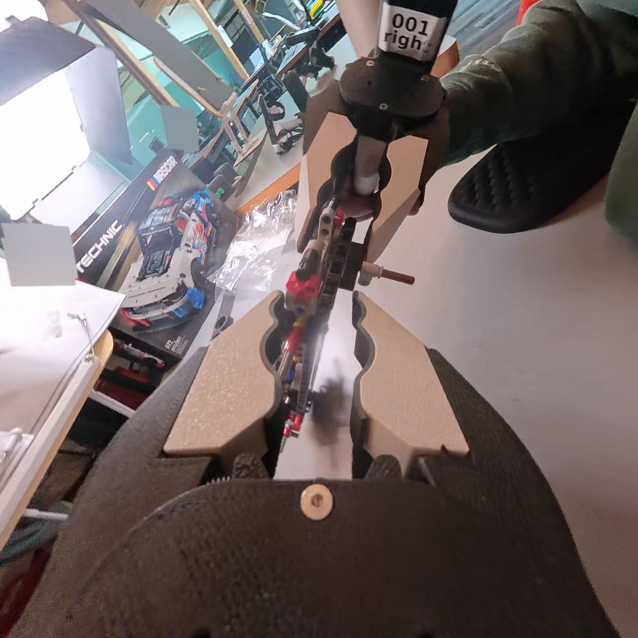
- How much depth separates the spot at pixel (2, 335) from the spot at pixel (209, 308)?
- Approximately 29.2 cm.
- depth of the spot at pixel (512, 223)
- Approximately 27.9 cm.
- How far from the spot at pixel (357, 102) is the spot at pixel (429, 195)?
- Approximately 25.7 cm.
